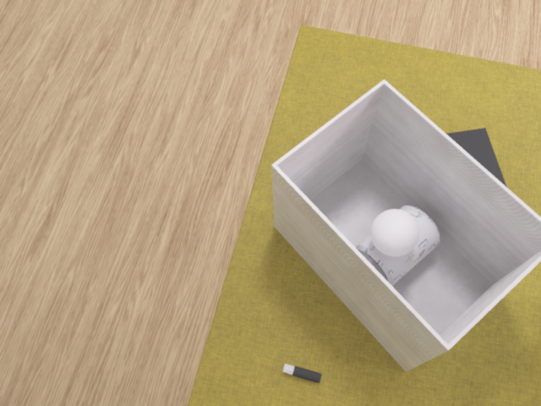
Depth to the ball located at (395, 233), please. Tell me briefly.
About 0.720 m.
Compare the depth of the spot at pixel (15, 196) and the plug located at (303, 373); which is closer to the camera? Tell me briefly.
The plug located at (303, 373), I think.
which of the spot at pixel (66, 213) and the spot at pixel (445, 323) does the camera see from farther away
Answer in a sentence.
The spot at pixel (66, 213) is the farther one.
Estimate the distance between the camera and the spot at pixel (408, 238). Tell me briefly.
Approximately 0.722 m.
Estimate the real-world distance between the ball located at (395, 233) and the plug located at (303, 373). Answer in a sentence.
I get 0.247 m.
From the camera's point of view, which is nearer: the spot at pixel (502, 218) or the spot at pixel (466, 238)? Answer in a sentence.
It's the spot at pixel (502, 218).
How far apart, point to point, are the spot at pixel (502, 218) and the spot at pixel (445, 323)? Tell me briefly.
Roughly 0.199 m in a straight line.
